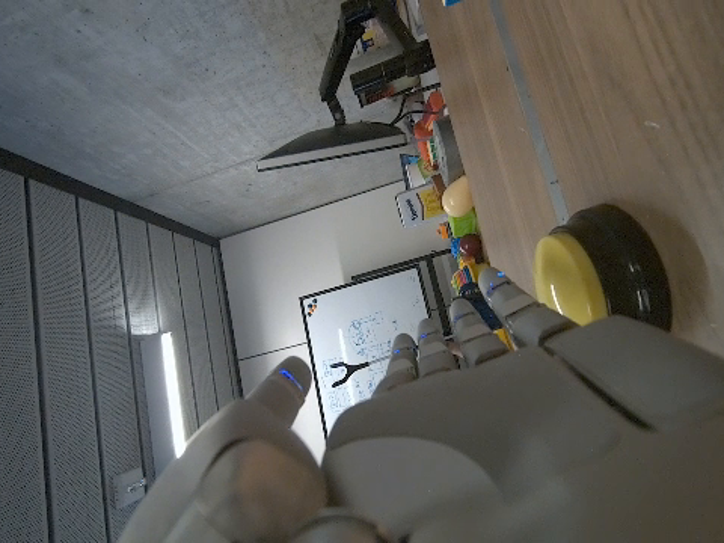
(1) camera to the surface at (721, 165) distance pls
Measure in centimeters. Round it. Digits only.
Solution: 12
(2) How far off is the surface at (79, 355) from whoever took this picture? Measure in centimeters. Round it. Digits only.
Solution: 140
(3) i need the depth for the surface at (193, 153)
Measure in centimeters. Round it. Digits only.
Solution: 162
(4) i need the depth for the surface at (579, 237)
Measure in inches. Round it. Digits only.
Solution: 7
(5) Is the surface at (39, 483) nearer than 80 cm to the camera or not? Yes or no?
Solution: No
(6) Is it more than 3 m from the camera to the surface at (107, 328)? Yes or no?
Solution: No
